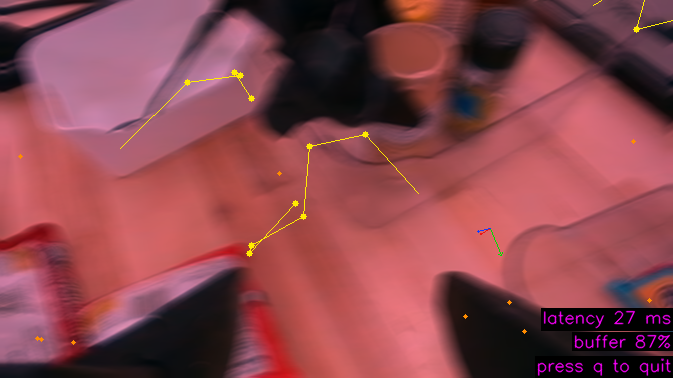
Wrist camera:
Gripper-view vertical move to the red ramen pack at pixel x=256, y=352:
Down.
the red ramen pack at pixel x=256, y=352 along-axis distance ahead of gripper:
0.123 meters.
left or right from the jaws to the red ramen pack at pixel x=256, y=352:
Left.
